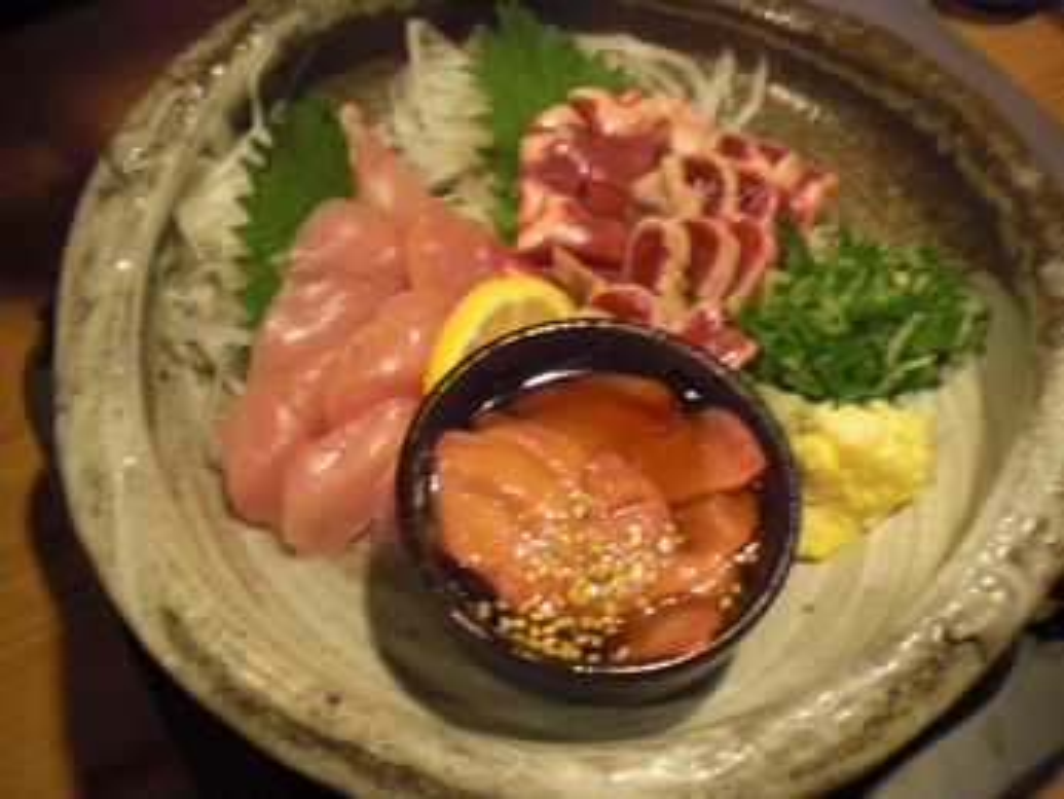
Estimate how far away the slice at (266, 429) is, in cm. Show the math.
Edges: (326, 353), (247, 521)
True size ≈ 5.3 cm
Size in pixels = √((326 - 247)² + (521 - 353)²) = 186 px
Focal length ≈ 1170 px
Distance = focal length × true size / size in pixels = 1170 × 5.3 / 186 = 33.3 cm
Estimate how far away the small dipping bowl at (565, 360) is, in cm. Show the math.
Edges: (395, 510), (799, 510)
True size ≈ 10.6 cm
Size in pixels = 799 - 395 = 404 px
Distance = focal length × true size / size in pixels = 1170 × 10.6 / 404 = 30.7 cm
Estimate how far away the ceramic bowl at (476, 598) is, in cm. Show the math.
Edges: (394, 505), (798, 505)
True size ≈ 10.6 cm
Size in pixels = 798 - 394 = 404 px
Distance = focal length × true size / size in pixels = 1170 × 10.6 / 404 = 30.7 cm
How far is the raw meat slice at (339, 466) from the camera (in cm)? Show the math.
Edges: (415, 400), (287, 545)
True size ≈ 5.5 cm
Size in pixels = √((415 - 287)² + (545 - 400)²) = 193 px
Distance = focal length × true size / size in pixels = 1170 × 5.5 / 193 = 33.3 cm
